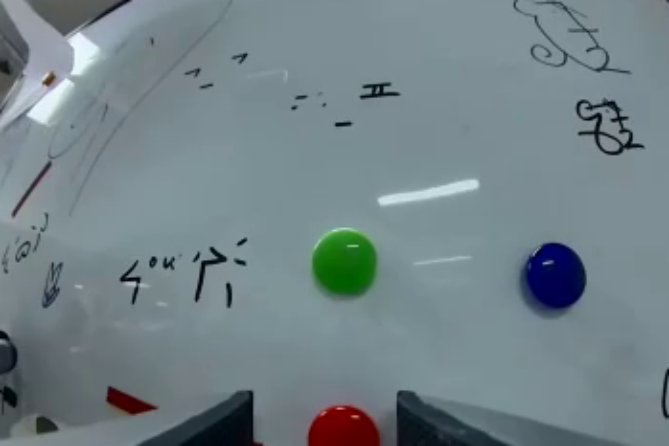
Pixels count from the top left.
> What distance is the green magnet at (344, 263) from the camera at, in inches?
The green magnet at (344, 263) appears at a camera distance of 5.0 inches.
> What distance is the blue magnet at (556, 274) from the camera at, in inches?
The blue magnet at (556, 274) appears at a camera distance of 4.2 inches.
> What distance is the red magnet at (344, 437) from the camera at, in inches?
The red magnet at (344, 437) appears at a camera distance of 4.3 inches.
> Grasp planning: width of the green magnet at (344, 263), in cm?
The width across the green magnet at (344, 263) works out to 2.8 centimetres.
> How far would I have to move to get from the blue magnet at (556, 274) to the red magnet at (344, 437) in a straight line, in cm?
The blue magnet at (556, 274) and the red magnet at (344, 437) are 11.5 centimetres apart.
